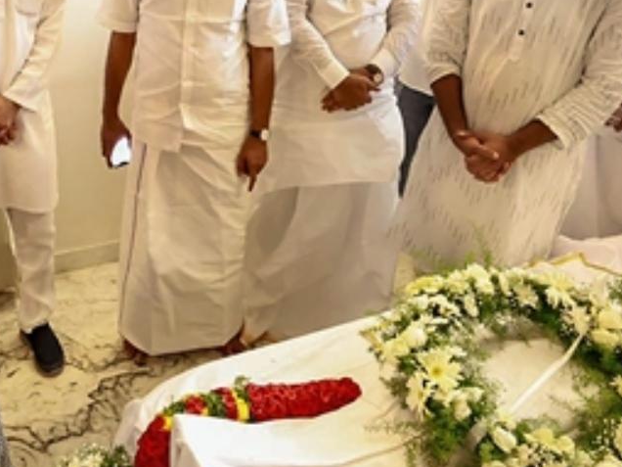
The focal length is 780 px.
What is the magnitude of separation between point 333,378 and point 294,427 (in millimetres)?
233

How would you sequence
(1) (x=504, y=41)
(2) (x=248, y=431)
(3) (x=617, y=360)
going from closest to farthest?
(2) (x=248, y=431) < (3) (x=617, y=360) < (1) (x=504, y=41)

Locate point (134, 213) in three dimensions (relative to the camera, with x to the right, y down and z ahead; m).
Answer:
(-0.60, -0.07, 2.63)

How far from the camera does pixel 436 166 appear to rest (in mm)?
2431

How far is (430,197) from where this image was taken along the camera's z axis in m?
2.46

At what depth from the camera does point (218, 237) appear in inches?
105

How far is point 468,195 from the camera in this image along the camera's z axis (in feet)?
7.73

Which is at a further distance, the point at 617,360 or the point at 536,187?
the point at 536,187

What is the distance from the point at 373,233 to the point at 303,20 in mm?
835

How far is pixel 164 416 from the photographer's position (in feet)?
4.60

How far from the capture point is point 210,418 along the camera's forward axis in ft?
4.60

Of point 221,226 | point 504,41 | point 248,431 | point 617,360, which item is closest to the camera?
point 248,431

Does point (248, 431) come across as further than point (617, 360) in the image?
No

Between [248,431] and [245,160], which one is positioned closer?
[248,431]

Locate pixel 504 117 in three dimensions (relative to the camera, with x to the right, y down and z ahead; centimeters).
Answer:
(56, -34, 224)

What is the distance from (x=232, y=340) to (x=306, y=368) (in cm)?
119

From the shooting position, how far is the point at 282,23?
242cm

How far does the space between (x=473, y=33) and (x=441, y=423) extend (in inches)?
49.2

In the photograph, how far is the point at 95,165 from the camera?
3.25 metres

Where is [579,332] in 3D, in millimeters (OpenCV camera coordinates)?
(603, 221, 1765)

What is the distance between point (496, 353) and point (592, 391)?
21 cm

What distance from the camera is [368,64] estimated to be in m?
2.58

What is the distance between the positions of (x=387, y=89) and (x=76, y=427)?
150 centimetres
